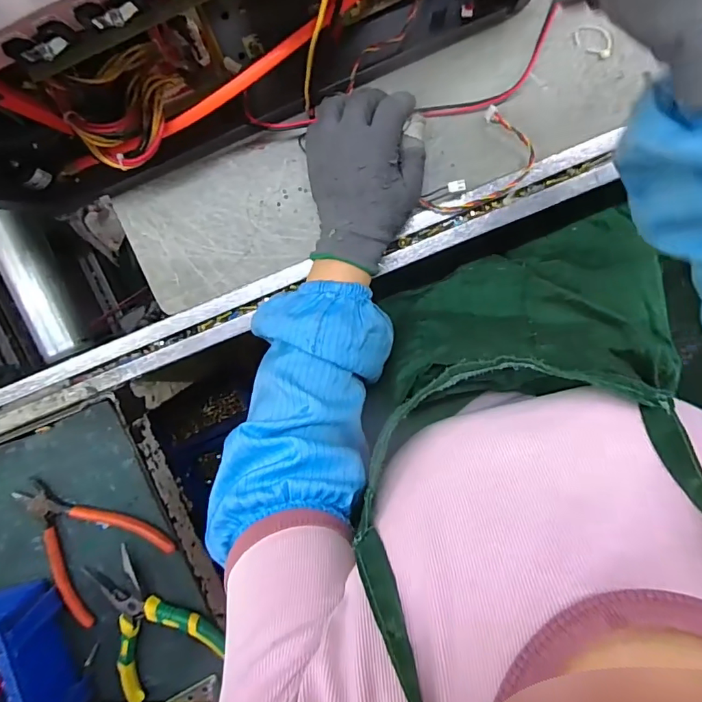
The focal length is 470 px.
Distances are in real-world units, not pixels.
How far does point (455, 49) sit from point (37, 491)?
0.56 meters

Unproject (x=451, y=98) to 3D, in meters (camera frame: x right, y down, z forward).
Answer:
(0.090, -0.229, 0.407)

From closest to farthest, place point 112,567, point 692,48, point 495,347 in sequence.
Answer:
point 692,48, point 495,347, point 112,567

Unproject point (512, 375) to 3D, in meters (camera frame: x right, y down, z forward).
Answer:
(0.111, 0.015, 0.329)

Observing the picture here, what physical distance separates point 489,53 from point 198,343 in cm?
37.0

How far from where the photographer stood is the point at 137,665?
484mm

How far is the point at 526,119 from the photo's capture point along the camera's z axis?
0.40 metres

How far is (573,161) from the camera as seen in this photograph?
15.73 inches

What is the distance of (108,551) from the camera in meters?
0.47

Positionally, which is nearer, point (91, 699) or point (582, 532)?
point (582, 532)

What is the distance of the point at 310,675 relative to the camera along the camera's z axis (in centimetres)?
21.5

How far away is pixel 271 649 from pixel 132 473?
0.27 metres

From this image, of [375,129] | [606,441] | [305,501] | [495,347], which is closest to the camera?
[606,441]

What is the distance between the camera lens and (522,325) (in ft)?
1.47

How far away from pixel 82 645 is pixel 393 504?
399 millimetres

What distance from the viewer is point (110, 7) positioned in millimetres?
255

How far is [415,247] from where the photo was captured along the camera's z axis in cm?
42.2

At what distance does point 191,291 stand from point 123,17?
0.23 meters

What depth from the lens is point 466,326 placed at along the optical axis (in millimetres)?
456

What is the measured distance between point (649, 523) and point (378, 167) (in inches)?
10.92

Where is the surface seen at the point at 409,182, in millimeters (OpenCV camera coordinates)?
(46, -136, 365)

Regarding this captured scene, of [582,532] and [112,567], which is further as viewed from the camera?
[112,567]
